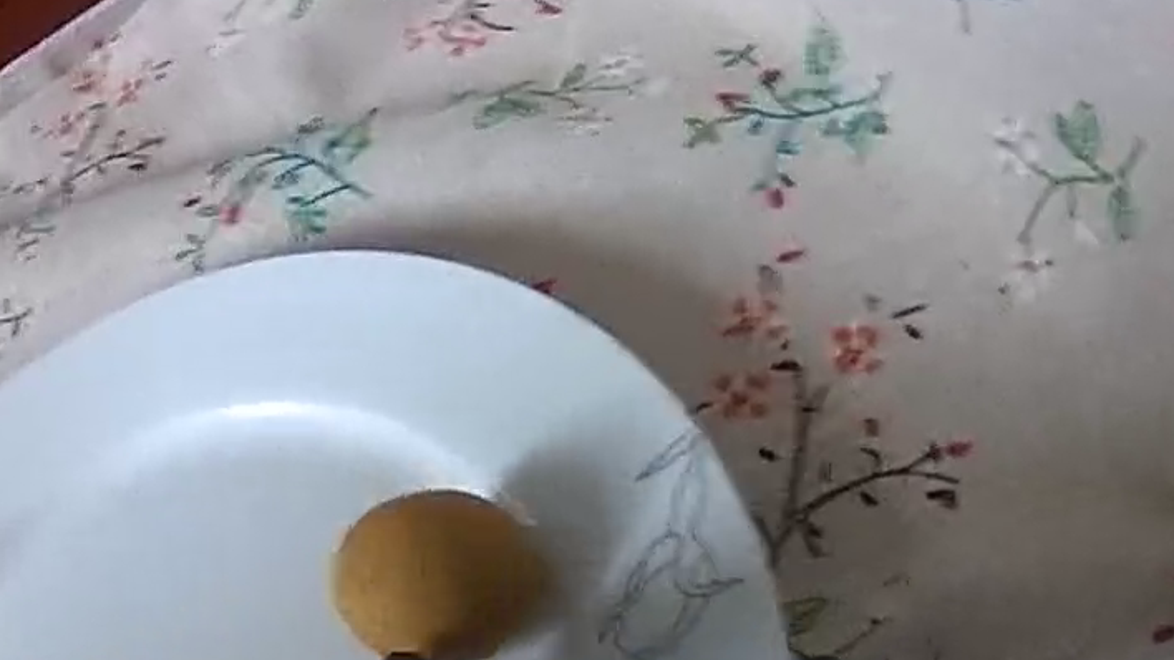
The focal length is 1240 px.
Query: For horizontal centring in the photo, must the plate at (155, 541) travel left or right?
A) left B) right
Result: B)
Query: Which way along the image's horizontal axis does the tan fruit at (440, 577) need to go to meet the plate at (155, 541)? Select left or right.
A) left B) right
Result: A)
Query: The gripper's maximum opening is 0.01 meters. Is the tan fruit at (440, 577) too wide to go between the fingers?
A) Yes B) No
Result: A)
